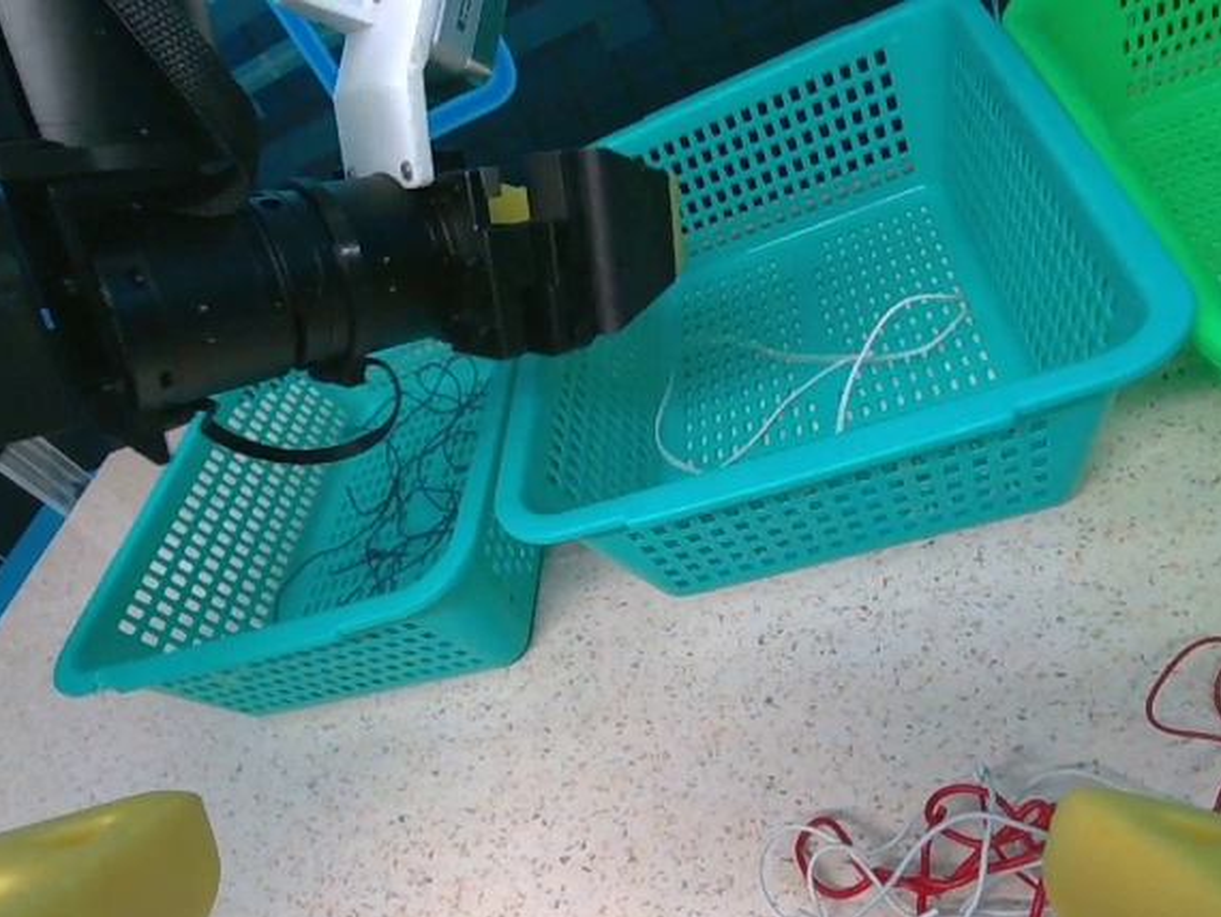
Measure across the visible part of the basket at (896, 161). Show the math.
Real span ≈ 26.2 cm
Opposite edges: (504, 466), (1117, 191)
Span in the image = √((1117 - 504)² + (466 - 191)²) = 672 px
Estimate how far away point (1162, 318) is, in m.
0.264
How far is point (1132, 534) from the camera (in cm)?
33.6
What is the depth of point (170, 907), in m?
0.087
